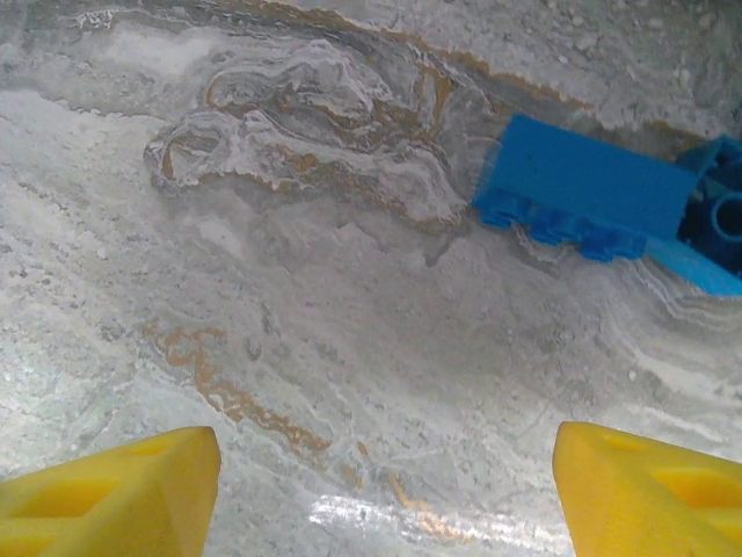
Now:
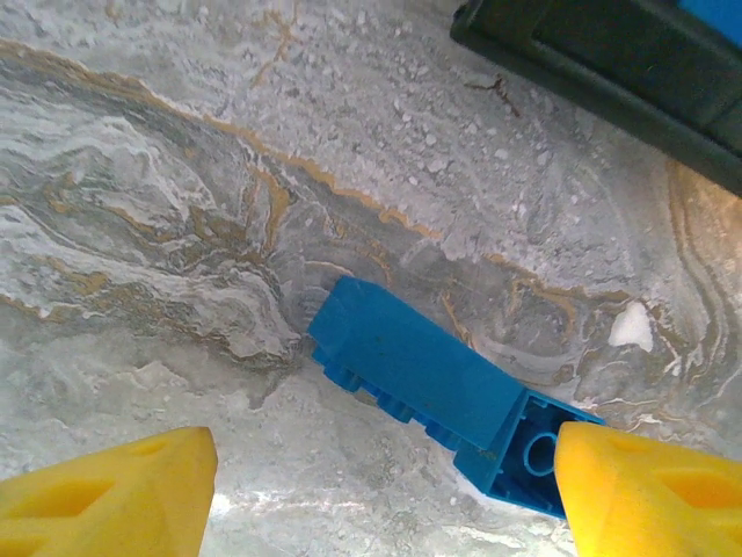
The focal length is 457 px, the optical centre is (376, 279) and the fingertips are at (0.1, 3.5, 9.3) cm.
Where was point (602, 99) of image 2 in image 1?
out of view
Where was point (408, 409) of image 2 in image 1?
[580, 219]
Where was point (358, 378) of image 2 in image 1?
[521, 199]
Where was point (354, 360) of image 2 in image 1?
[510, 181]
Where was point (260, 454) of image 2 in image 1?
[436, 308]
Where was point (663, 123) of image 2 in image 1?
out of view
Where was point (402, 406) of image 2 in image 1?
[574, 220]
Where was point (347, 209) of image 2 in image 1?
[502, 90]
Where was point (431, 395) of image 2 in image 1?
[600, 197]
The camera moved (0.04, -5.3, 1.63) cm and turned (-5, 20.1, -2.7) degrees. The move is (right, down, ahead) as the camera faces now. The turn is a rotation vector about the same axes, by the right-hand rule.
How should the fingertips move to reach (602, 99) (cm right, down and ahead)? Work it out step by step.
Same point in image 1: out of view, so can't triangulate
Depth by eye ≈ 11.5 cm
Right of the camera = (x - centre x) × depth / focal length = (602 - 376) × 11.5 / 457 = 5.7 cm
Down from the camera = (y - centre y) × depth / focal length = (99 - 279) × 11.5 / 457 = -4.5 cm
Offset = (right, down, depth) - fingertips = (5.7, -4.5, 11.5) - (0.1, 3.5, 9.3) = (5.6, -8.0, 2.2) cm
Is that point where the fingertips would close? no
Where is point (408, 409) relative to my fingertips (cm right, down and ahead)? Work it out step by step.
Same point in image 1: (580, 219)
Lens distortion: small
With the camera's turn undone = (580, 219) rotated by (5, -20.1, 2.7) degrees = (412, 190)
Parallax in y = 190 - 409 = -219 px
Pixels from centre = 190 - 279 = -89 px
Depth = (focal length × move down - pixels from centre × move ahead) / parallax = (457 × (-5.3) - (-89) × 1.63) / (-219) = (-2422.1 - (-145.07)) / (-219) = -2277.03 / (-219) = 10.4 cm
Right of the camera = (x - centre x) × depth / focal length = (408 - 376) × 10.4 / 457 = 0.7 cm
Down from the camera = (y - centre y) × depth / focal length = (409 - 279) × 10.4 / 457 = 3.0 cm
Offset = (right, down, depth) - fingertips = (0.7, 3.0, 10.4) - (0.1, 3.5, 9.3) = (0.6, -0.5, 1.1) cm
Is that point where the fingertips would close? maybe
